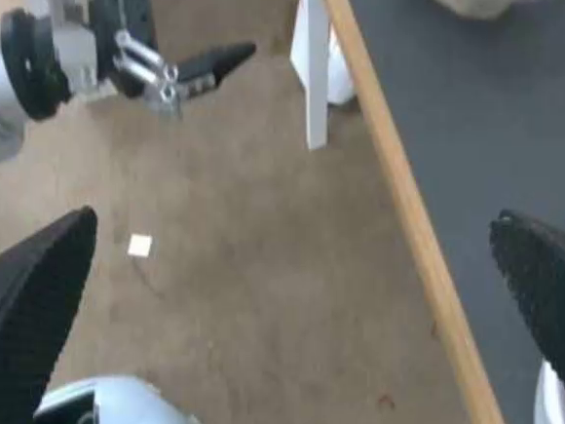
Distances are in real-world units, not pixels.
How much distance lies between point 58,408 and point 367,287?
747 millimetres

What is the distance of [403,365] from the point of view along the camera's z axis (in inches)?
44.67

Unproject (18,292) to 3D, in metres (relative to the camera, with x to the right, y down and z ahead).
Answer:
(-0.050, 0.011, 0.085)

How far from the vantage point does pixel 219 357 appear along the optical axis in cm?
119.0

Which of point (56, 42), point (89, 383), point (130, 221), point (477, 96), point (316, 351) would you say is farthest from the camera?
point (130, 221)

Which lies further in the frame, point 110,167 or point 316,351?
point 110,167

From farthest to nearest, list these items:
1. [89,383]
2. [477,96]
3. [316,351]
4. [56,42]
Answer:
[316,351]
[89,383]
[477,96]
[56,42]

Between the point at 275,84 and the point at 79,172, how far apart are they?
0.64m

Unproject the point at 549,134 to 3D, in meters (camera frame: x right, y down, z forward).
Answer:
(0.227, -0.049, 0.417)

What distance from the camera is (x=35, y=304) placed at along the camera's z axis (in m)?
0.09

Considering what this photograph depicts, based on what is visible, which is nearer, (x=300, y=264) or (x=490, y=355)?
(x=490, y=355)

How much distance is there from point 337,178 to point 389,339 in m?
0.36

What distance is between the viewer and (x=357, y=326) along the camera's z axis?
3.876ft

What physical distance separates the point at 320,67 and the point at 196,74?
845 mm

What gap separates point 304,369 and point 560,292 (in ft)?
3.60

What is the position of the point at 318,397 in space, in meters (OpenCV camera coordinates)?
(0.082, 0.333, 1.134)

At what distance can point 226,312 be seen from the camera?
1.23 m

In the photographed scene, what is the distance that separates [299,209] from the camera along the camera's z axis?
1310 mm

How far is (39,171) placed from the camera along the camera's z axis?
1.45 m

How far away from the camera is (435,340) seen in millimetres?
1146

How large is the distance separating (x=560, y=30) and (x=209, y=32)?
1.29m

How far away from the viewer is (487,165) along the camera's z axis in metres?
0.41

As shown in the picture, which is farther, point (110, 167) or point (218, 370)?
point (110, 167)
